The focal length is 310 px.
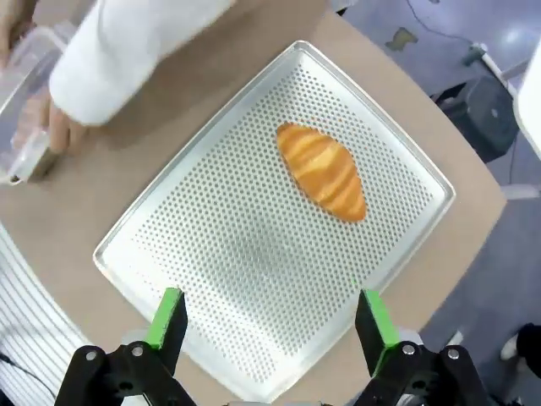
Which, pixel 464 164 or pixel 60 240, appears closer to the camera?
pixel 60 240

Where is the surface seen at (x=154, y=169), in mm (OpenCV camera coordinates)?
(-151, -52, 374)

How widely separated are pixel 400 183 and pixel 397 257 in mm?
99

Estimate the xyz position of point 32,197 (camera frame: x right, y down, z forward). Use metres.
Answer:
(-0.361, -0.018, 0.364)

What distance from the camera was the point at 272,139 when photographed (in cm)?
37.9

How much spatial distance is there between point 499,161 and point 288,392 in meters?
1.606

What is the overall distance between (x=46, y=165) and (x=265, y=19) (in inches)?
14.86

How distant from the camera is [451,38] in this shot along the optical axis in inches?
52.37

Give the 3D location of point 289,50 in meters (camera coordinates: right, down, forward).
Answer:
(0.025, -0.214, 0.375)

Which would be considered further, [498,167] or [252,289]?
[498,167]

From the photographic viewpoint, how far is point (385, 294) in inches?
15.03

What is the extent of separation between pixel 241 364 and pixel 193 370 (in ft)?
0.221

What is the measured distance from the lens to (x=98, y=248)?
0.354 metres

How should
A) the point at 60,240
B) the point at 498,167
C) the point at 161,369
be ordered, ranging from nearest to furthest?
the point at 161,369 < the point at 60,240 < the point at 498,167

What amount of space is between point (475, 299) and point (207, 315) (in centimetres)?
151.7

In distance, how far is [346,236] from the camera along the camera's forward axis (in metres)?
0.380

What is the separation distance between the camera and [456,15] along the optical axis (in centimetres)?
133.6

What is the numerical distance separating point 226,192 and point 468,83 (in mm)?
1106

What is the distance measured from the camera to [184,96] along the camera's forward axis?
37.7 cm

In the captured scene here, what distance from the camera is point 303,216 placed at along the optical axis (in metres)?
0.379

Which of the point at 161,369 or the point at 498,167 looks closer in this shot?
the point at 161,369

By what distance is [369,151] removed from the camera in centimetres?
38.6

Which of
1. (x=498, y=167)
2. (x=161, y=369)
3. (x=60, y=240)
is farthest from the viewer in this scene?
(x=498, y=167)
